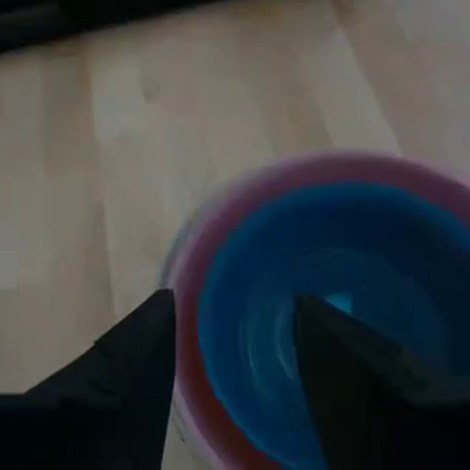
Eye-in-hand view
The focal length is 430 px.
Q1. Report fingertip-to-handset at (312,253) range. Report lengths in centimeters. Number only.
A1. no handset in view

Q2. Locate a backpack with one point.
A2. not found

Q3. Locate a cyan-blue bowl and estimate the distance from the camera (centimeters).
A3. (355,300), 20.1cm

